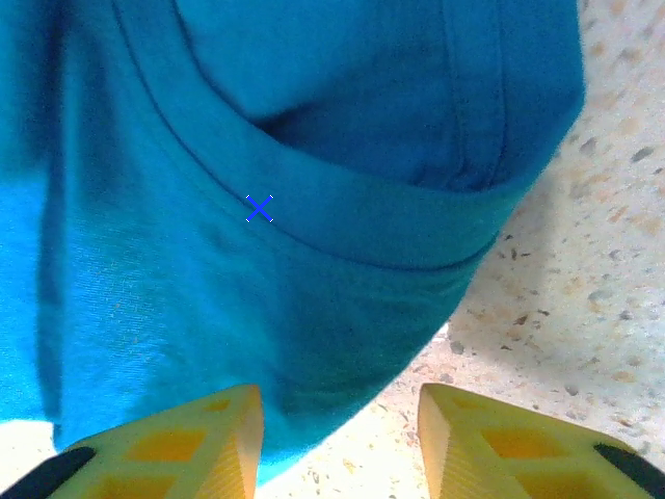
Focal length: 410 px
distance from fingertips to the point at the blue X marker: 48 millimeters
